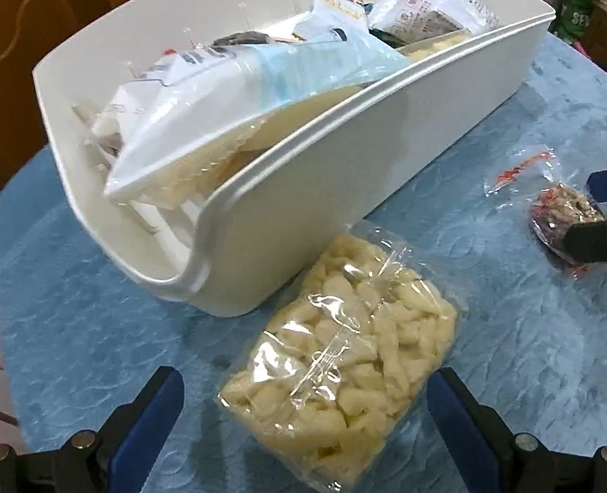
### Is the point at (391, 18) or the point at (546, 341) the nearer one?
point at (546, 341)

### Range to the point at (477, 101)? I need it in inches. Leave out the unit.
6.3

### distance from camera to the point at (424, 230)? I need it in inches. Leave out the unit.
6.4

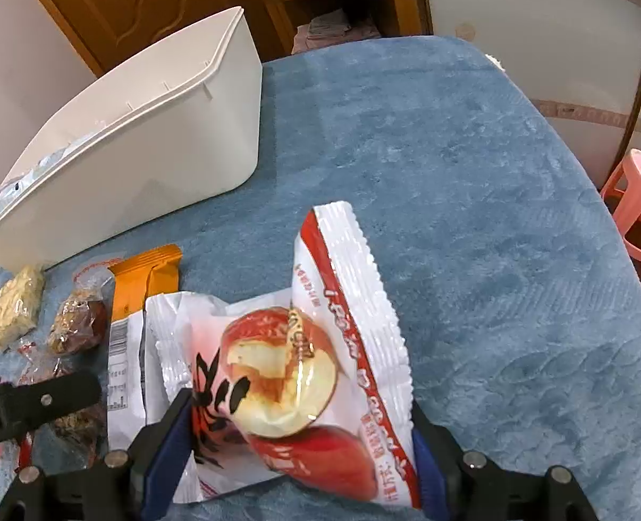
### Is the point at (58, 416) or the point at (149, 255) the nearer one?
point at (58, 416)

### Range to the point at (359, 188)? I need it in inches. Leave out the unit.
7.2

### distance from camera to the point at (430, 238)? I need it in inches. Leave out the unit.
6.1

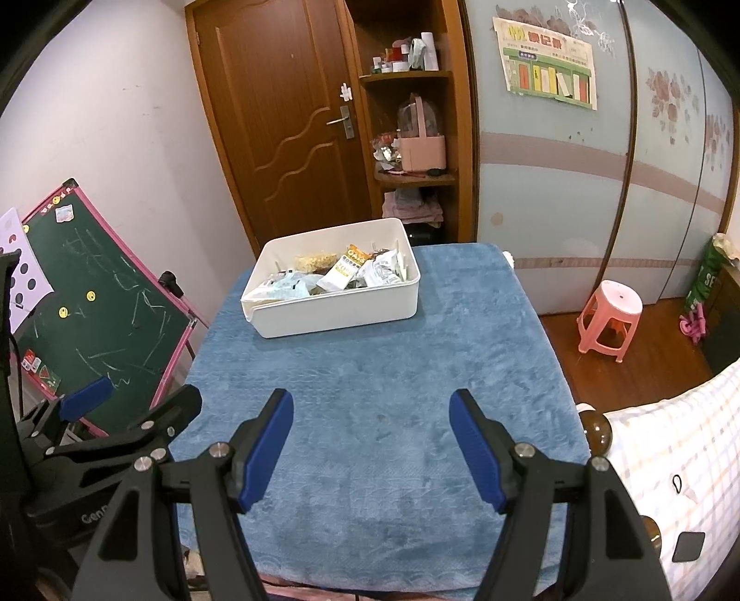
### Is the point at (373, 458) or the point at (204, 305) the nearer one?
point at (373, 458)

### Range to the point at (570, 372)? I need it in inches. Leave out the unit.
41.6

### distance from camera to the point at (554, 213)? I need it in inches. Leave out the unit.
35.8

